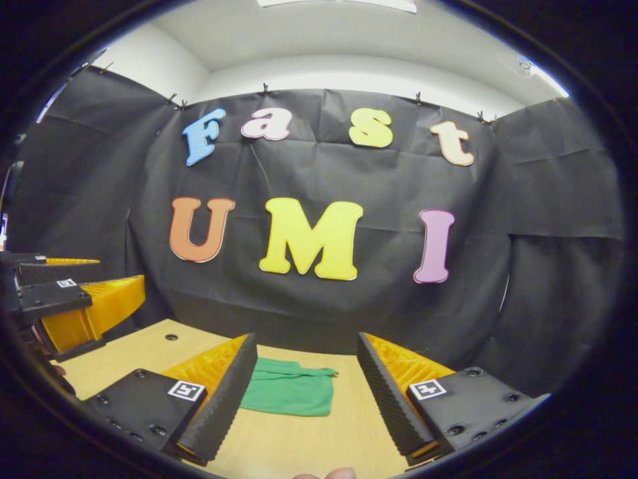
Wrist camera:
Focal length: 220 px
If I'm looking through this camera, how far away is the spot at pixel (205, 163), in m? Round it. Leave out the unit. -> 0.81
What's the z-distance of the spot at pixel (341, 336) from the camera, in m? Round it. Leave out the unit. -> 0.72
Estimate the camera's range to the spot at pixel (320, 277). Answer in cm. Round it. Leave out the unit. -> 74
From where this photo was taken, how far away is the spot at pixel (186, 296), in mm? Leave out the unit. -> 733
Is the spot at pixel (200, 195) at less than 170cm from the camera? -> Yes
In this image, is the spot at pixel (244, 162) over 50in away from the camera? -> No
